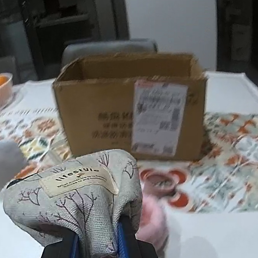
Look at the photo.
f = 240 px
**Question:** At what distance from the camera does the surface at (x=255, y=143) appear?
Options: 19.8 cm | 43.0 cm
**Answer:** 43.0 cm

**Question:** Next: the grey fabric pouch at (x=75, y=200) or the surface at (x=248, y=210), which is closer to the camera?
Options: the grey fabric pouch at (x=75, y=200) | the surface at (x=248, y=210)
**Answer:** the grey fabric pouch at (x=75, y=200)

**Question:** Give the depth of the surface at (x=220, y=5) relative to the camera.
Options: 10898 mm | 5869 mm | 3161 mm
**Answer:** 3161 mm

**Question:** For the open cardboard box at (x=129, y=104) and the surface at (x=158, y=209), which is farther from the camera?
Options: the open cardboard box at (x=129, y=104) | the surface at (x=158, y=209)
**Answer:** the open cardboard box at (x=129, y=104)

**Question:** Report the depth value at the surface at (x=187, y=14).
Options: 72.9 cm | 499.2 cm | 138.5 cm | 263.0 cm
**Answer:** 138.5 cm

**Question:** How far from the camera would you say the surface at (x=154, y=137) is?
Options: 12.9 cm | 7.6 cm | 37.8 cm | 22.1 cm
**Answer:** 37.8 cm

